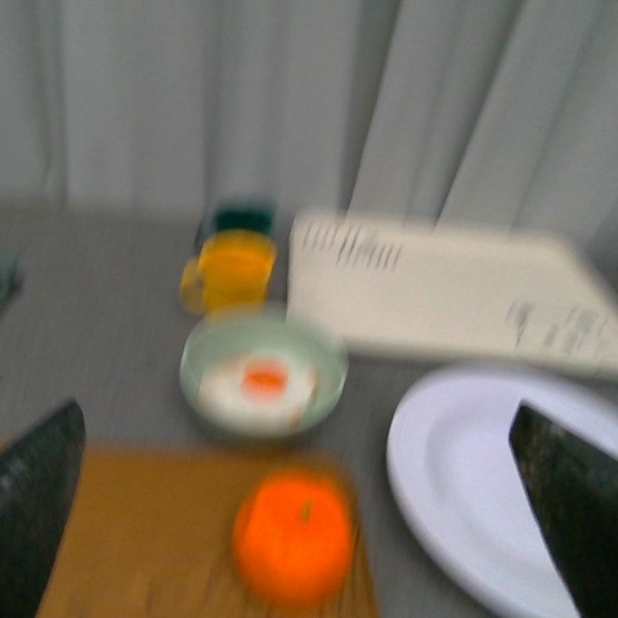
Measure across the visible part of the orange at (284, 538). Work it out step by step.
Real size ~ 7.1 cm
Opposite edges: (232, 538), (353, 538)
Apparent size = 353 - 232 = 121 px
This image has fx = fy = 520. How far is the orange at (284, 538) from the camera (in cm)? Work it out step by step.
Depth = focal length * real size / apparent size = 520 * 7.1 / 121 = 30.5 cm
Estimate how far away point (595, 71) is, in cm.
57.1
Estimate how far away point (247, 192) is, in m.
0.722
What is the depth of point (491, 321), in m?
0.565
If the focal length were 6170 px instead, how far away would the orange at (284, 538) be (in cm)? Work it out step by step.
Depth = focal length * real size / apparent size = 6170 * 7.1 / 121 = 362.0 cm
